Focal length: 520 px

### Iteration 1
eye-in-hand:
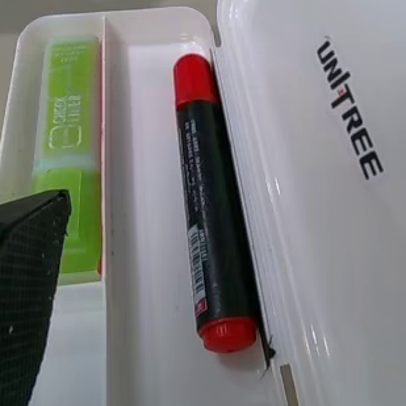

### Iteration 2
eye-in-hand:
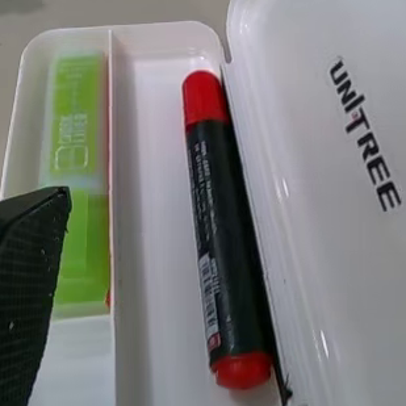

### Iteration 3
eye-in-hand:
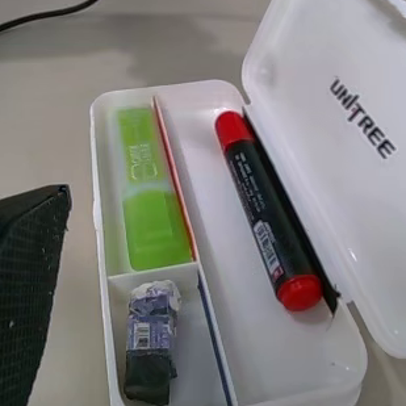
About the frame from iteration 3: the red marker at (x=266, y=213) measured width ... 16 millimetres.
